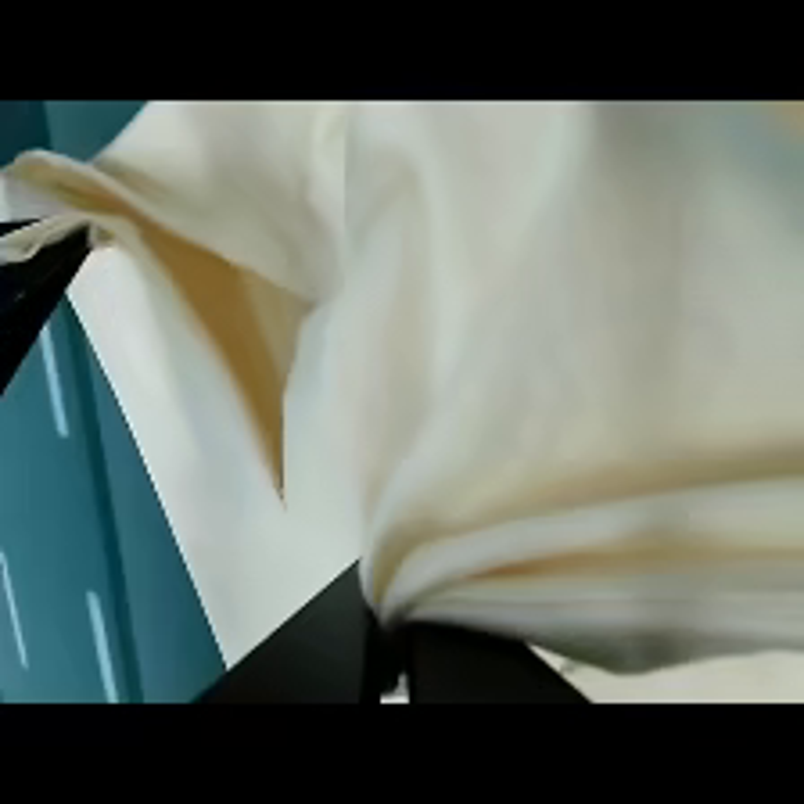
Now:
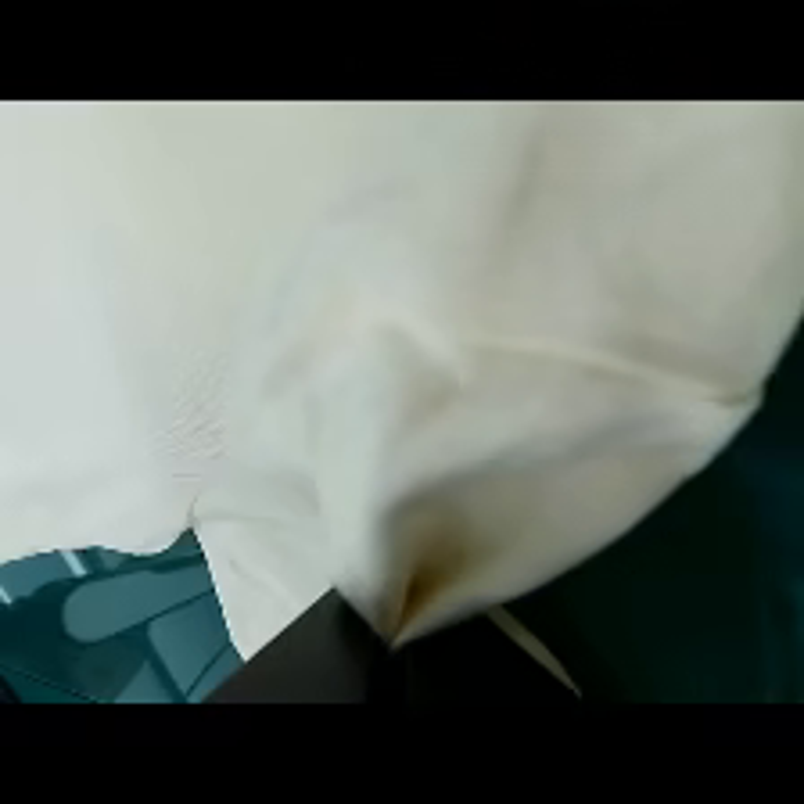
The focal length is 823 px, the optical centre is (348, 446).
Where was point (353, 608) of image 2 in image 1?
on the gripper
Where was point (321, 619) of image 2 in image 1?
on the gripper
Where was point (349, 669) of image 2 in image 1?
on the gripper
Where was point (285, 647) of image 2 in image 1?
on the gripper
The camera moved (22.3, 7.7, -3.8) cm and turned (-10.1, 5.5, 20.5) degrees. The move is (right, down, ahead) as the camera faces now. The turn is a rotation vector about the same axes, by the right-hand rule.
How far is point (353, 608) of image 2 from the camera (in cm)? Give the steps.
Match in image 1: it moves with the camera, so can't triangulate
Depth ~ 13.5 cm
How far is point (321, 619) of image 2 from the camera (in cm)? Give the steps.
Match in image 1: it moves with the camera, so can't triangulate
Depth ~ 13.2 cm
